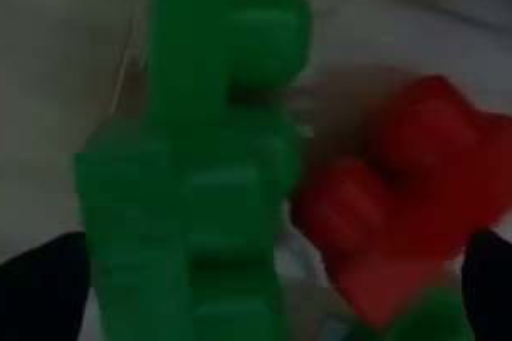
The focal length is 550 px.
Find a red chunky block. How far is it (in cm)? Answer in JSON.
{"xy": [390, 219], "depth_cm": 13.6}
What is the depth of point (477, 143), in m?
0.14
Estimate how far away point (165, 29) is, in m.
0.12
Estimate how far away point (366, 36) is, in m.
0.16
